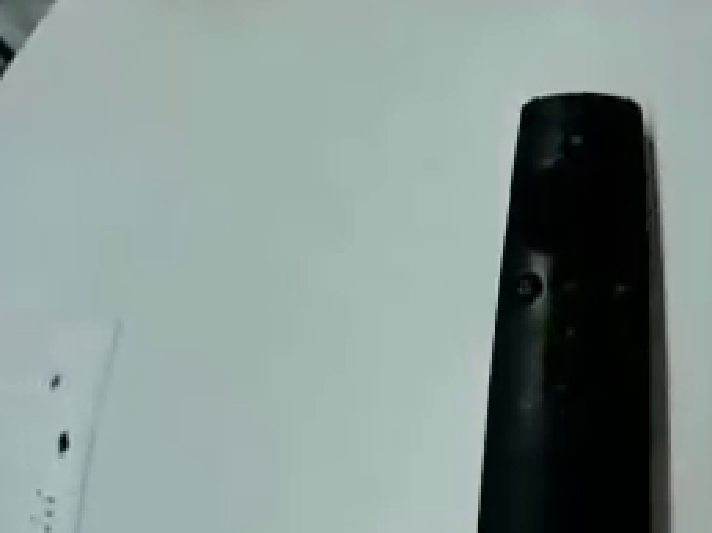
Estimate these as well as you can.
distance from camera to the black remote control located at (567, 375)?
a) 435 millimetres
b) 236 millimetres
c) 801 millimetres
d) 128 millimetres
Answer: d
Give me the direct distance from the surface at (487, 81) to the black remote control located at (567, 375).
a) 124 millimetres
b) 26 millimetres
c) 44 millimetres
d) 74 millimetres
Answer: a
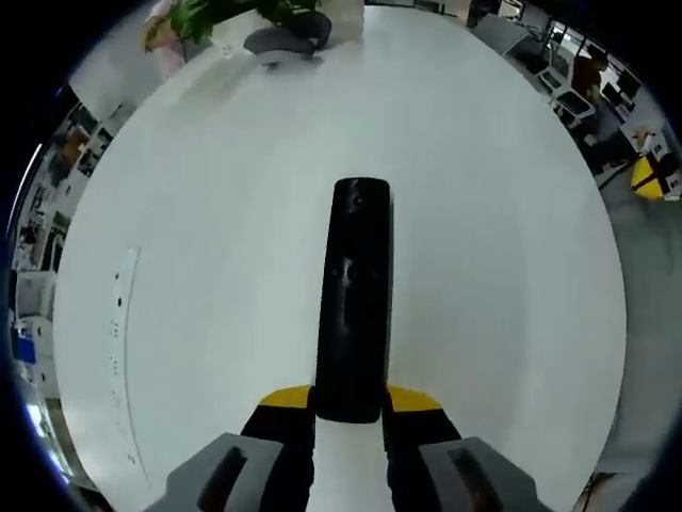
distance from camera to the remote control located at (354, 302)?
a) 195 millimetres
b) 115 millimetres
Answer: b
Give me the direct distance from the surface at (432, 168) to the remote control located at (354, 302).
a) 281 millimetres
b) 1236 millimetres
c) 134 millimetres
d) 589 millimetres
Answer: c
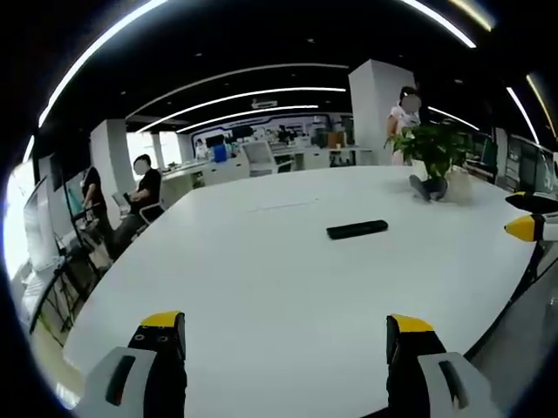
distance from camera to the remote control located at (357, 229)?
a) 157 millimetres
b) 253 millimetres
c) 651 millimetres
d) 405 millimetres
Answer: d
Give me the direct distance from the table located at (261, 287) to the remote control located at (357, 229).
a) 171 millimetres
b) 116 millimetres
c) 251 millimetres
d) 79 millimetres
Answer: c
